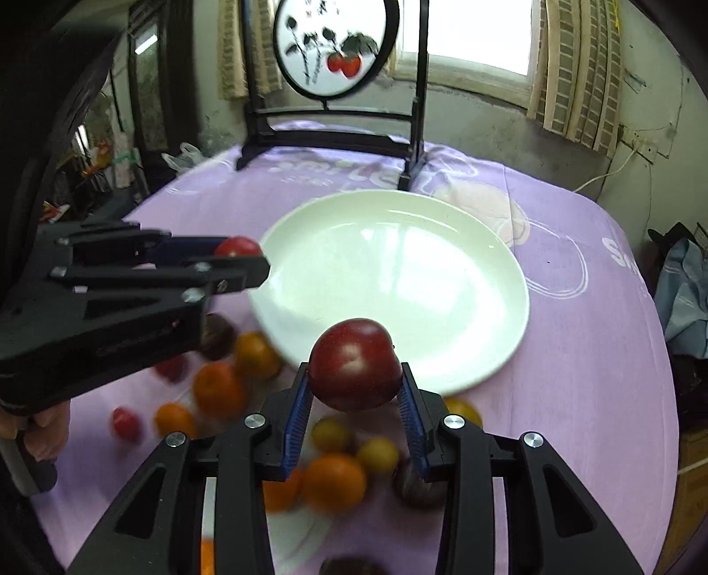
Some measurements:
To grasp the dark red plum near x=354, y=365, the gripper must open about 3.7 cm.
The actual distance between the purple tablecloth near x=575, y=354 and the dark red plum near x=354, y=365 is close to 23.2 cm.
